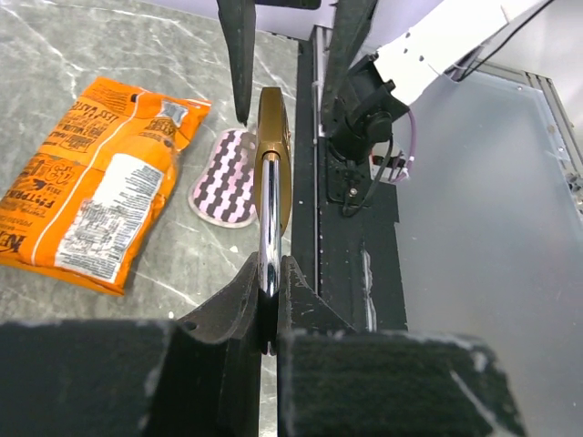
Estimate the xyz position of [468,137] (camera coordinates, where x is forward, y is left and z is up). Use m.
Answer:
(0.656, -0.330, 0.155)

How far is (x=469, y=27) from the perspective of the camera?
366mm

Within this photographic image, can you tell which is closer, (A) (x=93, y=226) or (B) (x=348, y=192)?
(A) (x=93, y=226)

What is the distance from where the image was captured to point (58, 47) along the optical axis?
1.679 feet

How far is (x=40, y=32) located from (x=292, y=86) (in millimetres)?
382

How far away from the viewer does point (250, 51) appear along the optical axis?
0.182m

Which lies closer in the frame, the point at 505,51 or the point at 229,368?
the point at 229,368

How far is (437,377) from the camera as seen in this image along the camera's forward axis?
31 mm

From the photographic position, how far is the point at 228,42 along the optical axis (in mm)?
171

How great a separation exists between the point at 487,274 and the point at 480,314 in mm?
67

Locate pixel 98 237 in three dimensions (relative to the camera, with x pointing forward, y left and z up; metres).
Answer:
(0.373, 0.202, -0.017)

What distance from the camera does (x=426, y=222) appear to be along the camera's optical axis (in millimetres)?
539

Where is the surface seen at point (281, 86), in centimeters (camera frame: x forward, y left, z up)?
(59.3, 1.5, 22.3)

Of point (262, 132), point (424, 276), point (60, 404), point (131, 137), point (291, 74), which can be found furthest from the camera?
point (291, 74)

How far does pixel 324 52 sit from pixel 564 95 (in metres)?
0.608

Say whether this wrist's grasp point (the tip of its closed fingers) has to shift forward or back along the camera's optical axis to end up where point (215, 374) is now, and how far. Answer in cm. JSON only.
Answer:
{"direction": "back", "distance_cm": 10.0}

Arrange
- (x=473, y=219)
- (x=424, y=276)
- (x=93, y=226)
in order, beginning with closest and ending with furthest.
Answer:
(x=93, y=226) < (x=424, y=276) < (x=473, y=219)

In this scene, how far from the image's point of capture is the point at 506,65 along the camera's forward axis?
2.674 ft

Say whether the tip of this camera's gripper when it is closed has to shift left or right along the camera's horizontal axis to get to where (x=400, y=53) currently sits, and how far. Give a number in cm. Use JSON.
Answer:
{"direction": "right", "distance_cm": 13.2}

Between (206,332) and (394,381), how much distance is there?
0.047m

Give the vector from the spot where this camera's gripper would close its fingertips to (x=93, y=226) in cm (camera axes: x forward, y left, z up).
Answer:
(23.1, 20.6, 1.2)

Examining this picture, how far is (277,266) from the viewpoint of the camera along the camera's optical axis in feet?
0.379

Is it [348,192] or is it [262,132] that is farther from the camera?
[348,192]

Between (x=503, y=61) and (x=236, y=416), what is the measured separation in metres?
0.979

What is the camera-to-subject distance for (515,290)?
1.729 ft

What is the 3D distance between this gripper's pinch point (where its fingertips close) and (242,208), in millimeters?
309

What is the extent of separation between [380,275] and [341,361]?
0.465m
